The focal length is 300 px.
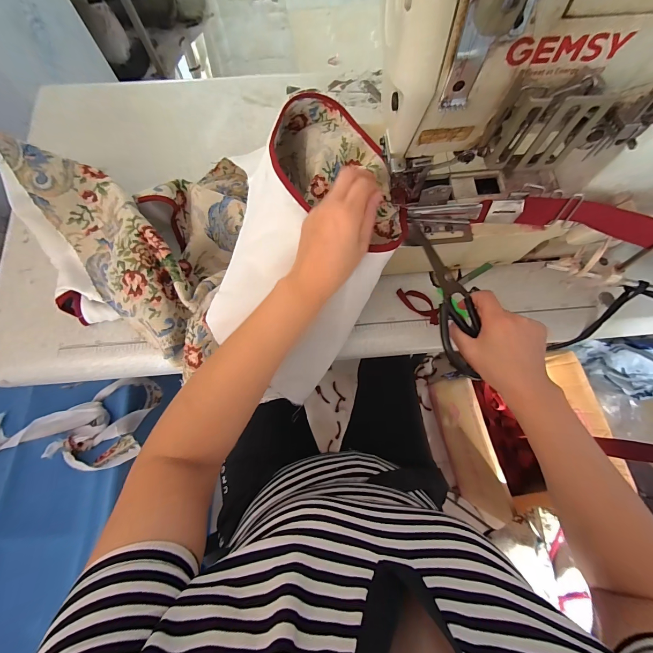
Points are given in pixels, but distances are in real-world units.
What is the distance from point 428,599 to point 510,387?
0.203 meters

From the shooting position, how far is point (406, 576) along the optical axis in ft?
0.670

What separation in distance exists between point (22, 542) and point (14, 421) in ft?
0.702

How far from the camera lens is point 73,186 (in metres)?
0.367

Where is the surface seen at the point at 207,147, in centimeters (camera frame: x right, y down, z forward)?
(-19.8, -29.9, 50.5)

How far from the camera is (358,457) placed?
1.507ft

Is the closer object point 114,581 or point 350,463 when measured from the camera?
point 114,581

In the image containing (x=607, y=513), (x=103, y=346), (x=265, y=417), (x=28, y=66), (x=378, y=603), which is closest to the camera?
(x=378, y=603)

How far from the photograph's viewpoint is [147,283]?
0.367 metres

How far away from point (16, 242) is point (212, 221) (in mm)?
312

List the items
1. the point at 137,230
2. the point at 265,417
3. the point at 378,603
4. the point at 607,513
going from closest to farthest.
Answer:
the point at 378,603 < the point at 607,513 < the point at 137,230 < the point at 265,417

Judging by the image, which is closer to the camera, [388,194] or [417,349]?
[388,194]

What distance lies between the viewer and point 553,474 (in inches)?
12.07

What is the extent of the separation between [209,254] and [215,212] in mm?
59

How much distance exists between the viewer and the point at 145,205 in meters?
0.403

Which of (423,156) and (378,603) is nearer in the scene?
(378,603)

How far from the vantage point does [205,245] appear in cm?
42.7

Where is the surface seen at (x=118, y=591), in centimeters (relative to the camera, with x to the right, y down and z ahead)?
(-13.2, 16.8, 19.2)

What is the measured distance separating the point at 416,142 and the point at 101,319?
1.427 feet

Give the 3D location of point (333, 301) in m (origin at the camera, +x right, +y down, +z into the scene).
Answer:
(0.008, -0.028, 0.340)

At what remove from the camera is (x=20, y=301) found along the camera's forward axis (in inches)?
17.02

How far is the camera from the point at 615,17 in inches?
7.11

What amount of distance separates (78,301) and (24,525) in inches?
16.77
